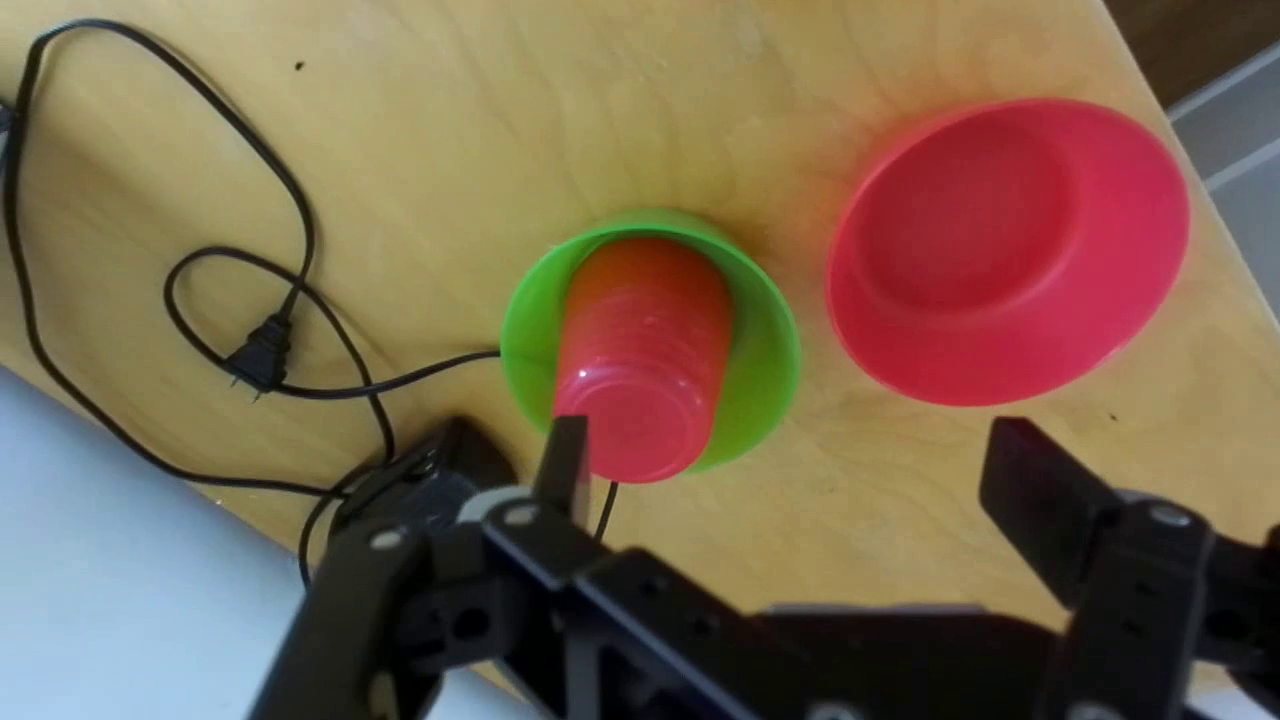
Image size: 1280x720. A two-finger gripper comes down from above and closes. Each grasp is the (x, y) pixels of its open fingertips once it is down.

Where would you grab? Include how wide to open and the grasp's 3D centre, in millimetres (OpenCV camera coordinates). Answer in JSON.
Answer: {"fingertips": [[1059, 184], [1171, 112]], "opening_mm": 39, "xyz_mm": [166, -75, 259]}

